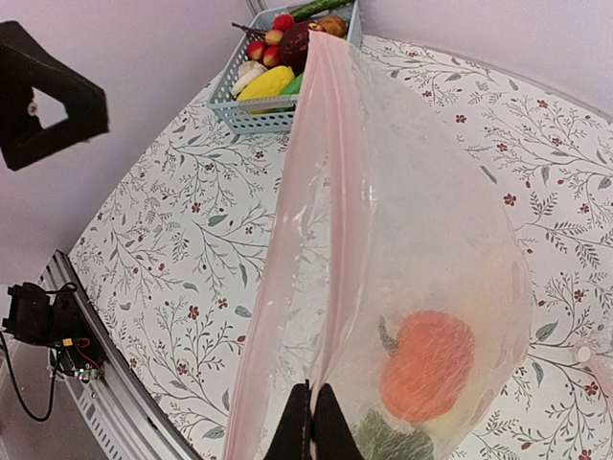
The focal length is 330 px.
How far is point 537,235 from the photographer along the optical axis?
0.316 meters

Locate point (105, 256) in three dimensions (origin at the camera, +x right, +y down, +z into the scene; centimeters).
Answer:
(-36.0, 4.9, 50.5)

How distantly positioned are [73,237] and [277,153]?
1.640ft

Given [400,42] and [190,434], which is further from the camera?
[400,42]

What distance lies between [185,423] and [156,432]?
53mm

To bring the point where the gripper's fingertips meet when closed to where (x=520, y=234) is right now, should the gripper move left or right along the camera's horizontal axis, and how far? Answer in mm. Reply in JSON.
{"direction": "right", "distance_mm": 245}

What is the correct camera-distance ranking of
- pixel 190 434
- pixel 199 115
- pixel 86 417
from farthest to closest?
1. pixel 199 115
2. pixel 86 417
3. pixel 190 434

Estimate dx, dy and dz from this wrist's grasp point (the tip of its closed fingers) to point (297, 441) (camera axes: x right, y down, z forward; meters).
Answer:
(-0.004, -0.004, -0.030)

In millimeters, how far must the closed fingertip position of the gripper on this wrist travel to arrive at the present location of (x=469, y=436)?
274

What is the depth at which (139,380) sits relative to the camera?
0.382 metres

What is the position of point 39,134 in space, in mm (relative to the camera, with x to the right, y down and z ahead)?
(-108, -38, 97)

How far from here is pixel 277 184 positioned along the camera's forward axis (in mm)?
455

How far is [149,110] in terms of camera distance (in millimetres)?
615

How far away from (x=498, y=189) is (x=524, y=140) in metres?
0.097

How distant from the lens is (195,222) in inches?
18.49

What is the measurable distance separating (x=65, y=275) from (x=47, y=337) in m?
0.193

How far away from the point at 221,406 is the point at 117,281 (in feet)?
0.914

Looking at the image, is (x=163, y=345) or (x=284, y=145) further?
(x=284, y=145)

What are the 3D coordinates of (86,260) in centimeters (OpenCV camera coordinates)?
(-41.8, 6.0, 51.9)

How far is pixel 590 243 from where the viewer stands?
0.288 meters

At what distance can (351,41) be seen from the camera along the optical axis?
472 millimetres

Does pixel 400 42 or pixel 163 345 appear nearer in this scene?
pixel 163 345

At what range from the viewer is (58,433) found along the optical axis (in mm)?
373

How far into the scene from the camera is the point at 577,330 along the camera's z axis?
25.7cm

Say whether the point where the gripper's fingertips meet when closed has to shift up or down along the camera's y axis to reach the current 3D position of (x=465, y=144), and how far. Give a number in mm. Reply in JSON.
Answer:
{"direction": "up", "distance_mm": 166}

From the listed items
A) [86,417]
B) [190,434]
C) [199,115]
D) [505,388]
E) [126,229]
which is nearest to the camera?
[505,388]

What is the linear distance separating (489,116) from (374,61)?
8.94 inches
